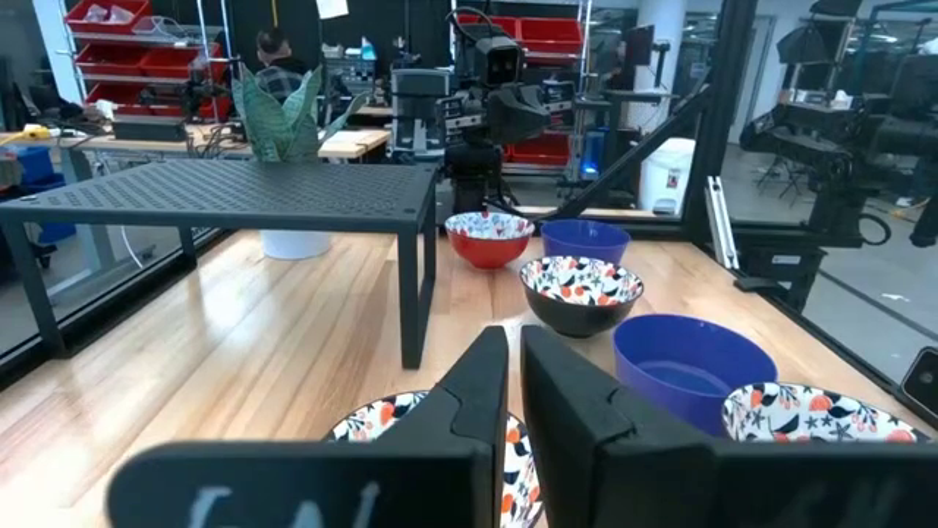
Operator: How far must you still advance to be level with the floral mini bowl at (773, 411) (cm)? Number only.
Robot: 16.4
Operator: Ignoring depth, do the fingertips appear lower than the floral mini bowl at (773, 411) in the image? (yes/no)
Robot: no
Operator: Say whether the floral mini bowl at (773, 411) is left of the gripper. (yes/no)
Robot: no
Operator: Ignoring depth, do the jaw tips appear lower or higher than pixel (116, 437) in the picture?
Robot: higher
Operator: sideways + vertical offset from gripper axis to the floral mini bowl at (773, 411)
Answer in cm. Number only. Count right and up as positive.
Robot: 18.8, -13.9
